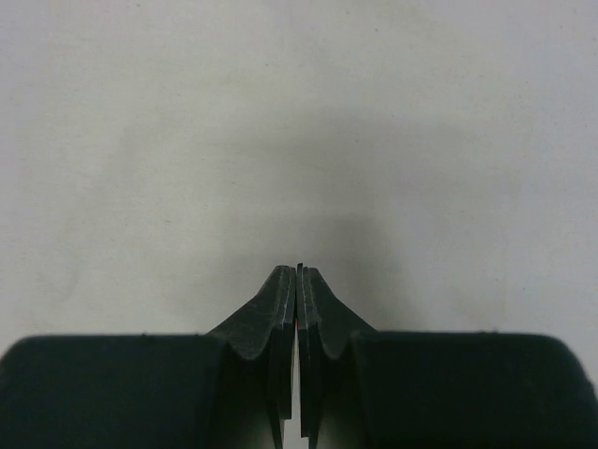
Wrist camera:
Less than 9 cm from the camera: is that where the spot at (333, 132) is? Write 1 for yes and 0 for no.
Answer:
0
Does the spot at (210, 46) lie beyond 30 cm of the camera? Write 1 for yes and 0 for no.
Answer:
0
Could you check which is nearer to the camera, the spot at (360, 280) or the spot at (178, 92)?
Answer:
The spot at (178, 92).
